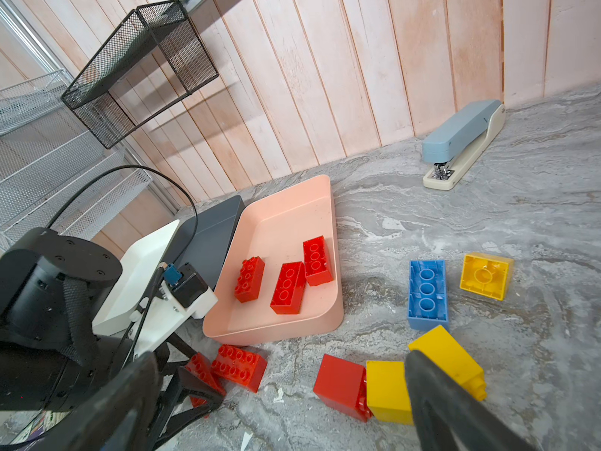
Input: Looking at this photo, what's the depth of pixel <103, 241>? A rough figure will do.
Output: 69 cm
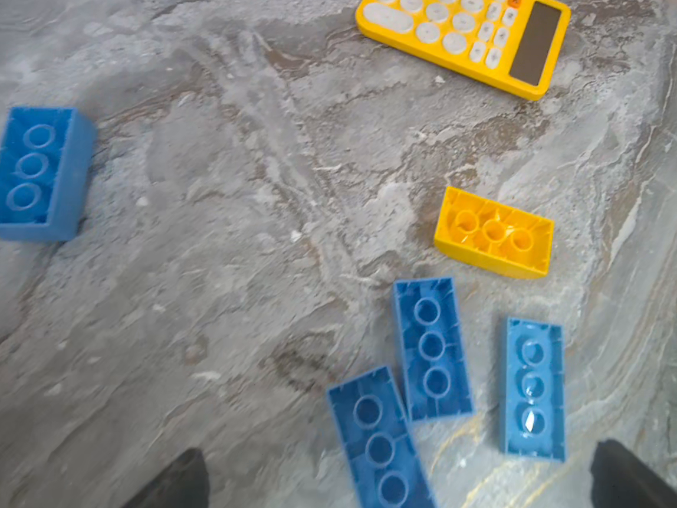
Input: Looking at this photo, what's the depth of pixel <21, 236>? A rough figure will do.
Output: 22 cm
